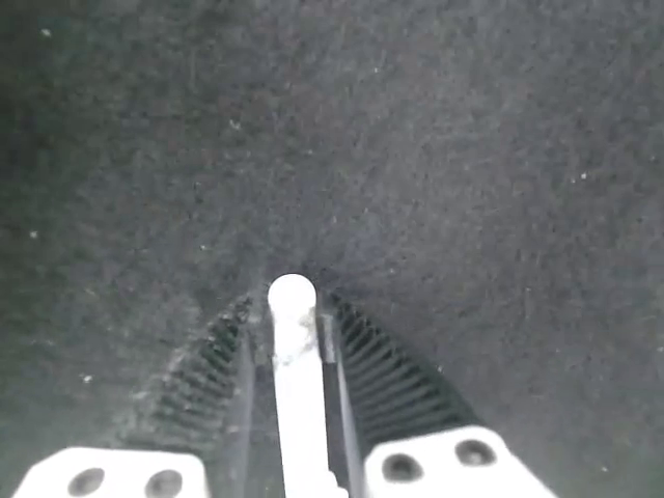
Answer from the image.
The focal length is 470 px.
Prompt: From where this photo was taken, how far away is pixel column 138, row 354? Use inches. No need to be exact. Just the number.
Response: 5

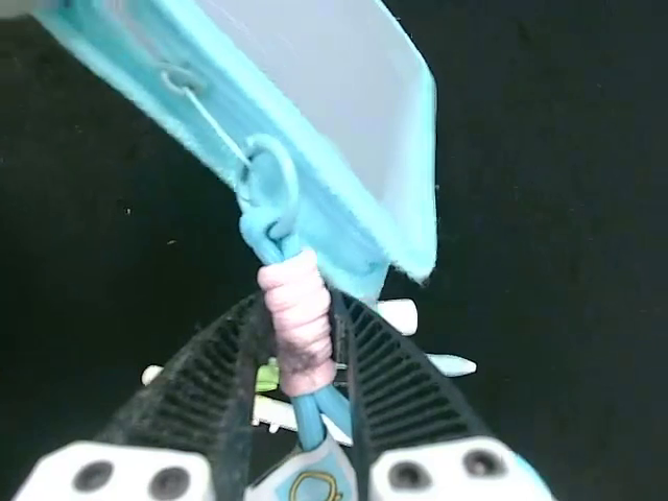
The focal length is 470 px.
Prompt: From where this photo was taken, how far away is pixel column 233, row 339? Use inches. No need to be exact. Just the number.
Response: 4

